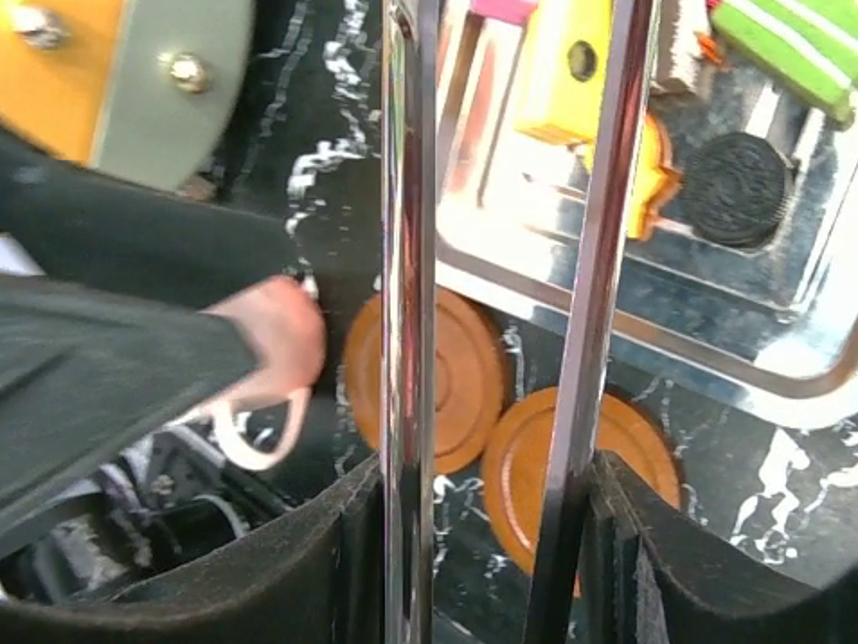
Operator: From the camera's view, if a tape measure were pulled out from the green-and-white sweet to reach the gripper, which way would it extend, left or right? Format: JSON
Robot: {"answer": "left"}
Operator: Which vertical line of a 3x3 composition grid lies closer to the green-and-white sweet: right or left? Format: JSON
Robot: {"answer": "right"}
